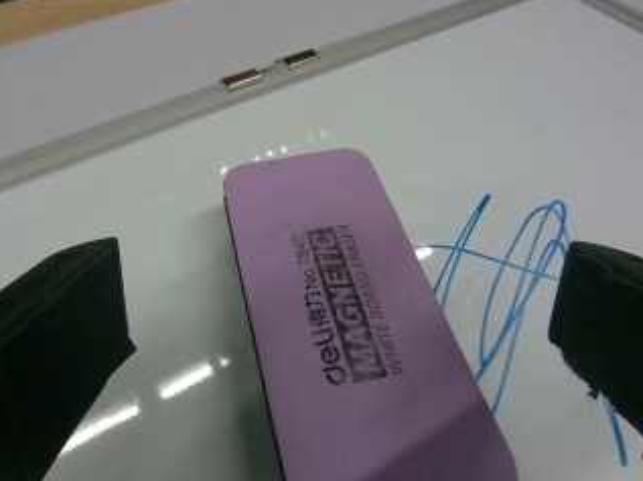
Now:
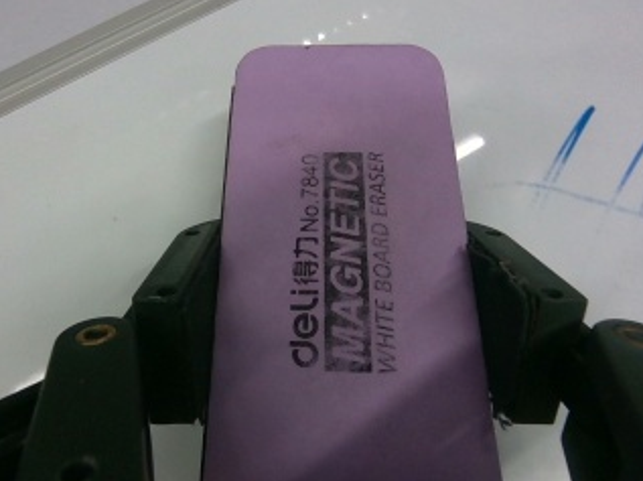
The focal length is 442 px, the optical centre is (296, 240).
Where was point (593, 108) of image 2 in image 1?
[489, 196]
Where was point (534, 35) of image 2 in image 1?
[446, 145]
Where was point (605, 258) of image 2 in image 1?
[503, 300]
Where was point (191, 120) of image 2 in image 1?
[187, 193]
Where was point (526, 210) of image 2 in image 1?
[445, 265]
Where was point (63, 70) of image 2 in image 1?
[82, 150]
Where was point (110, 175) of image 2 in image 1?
[118, 231]
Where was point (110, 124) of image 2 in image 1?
[120, 193]
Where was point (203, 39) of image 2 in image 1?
[199, 134]
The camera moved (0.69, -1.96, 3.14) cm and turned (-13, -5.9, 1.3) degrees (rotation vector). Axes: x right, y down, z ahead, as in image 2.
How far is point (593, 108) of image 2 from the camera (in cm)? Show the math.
Same point in image 1: (489, 196)
Lens distortion: small
With the camera's turn undone = (489, 196) rotated by (13, 5.9, -1.3) degrees = (556, 79)
Shift in x = 556 − 593 = -37 px
Pixels from centre = 556 − 296 = 260 px
Depth = (focal length × move right − pixels from centre × move ahead) / shift = (442 × 0.69 − 260 × 3.14) / (-37) = (304.98 − 816.4) / (-37) = -511.42 / (-37) = 13.8 cm
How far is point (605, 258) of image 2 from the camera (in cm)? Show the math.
Same point in image 1: (503, 300)
Lens distortion: small
With the camera's turn undone = (503, 300) rotated by (13, 5.9, -1.3) degrees = (561, 194)
Shift in y = 194 − 258 = -64 px
Pixels from centre = 194 − 240 = -46 px
Depth = (focal length × move down − pixels from centre × move ahead) / shift = (442 × (-1.96) − (-46) × 3.14) / (-64) = (-866.32 − (-144.44)) / (-64) = -721.88 / (-64) = 11.3 cm
